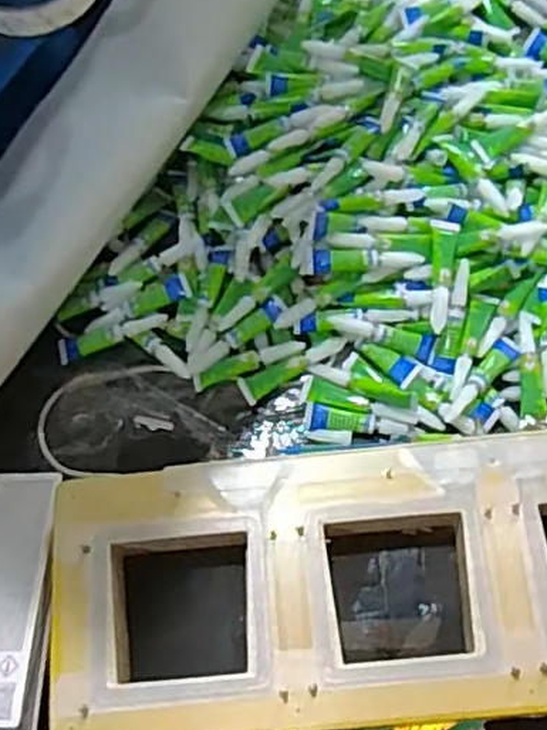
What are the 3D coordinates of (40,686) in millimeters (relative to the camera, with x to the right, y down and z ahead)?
(-144, 201, 494)

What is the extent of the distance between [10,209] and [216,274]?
5.72 inches

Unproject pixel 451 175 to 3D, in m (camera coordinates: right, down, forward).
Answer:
(0.131, -0.137, 0.609)

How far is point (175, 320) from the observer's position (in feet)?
1.96

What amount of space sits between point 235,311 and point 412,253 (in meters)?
0.13

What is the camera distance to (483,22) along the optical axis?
697 millimetres

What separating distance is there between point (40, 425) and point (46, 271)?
10.7cm

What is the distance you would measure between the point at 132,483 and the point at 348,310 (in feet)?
0.63

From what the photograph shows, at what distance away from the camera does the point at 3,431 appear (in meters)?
0.56

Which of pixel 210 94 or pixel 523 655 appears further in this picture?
pixel 210 94

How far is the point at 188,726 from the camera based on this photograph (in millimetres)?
462

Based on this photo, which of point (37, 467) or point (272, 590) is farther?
point (37, 467)

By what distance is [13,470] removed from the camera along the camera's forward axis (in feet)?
1.85

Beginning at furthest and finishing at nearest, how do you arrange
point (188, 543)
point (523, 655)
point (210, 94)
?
point (210, 94)
point (188, 543)
point (523, 655)

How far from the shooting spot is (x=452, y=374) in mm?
569

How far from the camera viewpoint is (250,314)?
22.98 inches

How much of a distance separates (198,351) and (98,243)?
0.10 meters

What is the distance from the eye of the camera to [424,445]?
1.721ft

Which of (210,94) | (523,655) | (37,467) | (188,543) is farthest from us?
(210,94)

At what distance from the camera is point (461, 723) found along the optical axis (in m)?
0.45

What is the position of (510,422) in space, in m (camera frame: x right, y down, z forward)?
(0.163, 0.041, 0.553)

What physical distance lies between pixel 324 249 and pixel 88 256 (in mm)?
165

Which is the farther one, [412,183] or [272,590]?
[412,183]
